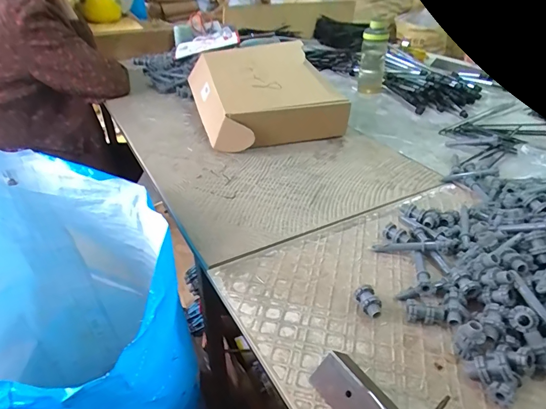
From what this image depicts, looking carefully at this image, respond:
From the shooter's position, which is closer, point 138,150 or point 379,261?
point 379,261

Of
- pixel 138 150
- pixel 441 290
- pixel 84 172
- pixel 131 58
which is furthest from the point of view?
pixel 131 58

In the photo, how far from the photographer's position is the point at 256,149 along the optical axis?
779mm

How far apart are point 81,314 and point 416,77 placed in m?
1.015

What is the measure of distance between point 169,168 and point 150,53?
34.00 inches

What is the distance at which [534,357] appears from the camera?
1.183 feet

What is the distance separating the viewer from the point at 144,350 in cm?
38.2

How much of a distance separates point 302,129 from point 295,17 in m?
1.009

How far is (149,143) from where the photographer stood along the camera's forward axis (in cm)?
79.1

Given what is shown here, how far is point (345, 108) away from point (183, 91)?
1.563 feet

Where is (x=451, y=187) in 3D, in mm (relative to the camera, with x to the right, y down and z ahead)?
(316, -31, 669)

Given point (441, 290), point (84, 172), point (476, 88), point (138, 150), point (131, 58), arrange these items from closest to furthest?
1. point (441, 290)
2. point (84, 172)
3. point (138, 150)
4. point (476, 88)
5. point (131, 58)

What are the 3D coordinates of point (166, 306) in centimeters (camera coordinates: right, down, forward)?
(-11.7, 11.3, 41.7)

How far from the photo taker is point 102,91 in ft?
3.447

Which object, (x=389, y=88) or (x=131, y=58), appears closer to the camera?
(x=389, y=88)

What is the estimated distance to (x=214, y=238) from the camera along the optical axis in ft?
1.802

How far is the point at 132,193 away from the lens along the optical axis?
23.21 inches

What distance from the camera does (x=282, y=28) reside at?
1.557 meters

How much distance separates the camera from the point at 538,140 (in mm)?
796

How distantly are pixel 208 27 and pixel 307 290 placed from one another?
1.228 metres

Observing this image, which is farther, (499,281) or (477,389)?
(499,281)

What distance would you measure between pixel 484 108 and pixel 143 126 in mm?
843

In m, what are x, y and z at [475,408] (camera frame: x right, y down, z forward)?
(0.182, 0.184, 0.341)
